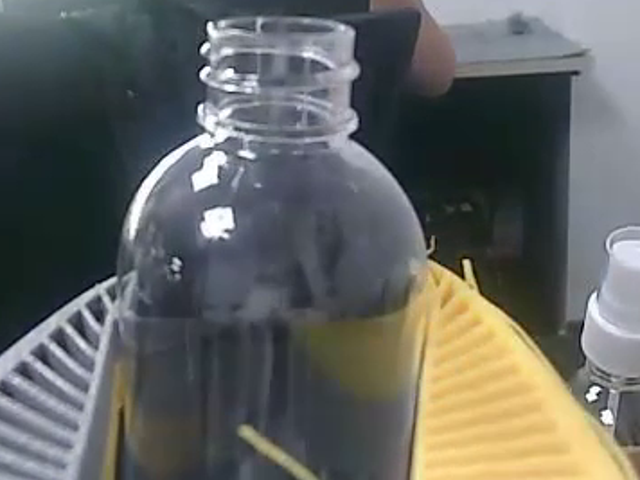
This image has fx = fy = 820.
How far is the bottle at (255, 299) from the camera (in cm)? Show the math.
Physical size ≈ 4.0 cm
Edge pixels: (121, 299), (425, 299)
Size in pixels = 425 − 121 = 304 px
Depth = focal length × physical size ÷ size in pixels = 820 × 4.0 ÷ 304 = 10.8 cm
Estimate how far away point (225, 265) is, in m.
0.100
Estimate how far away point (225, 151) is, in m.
0.108
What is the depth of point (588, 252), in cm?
172.6
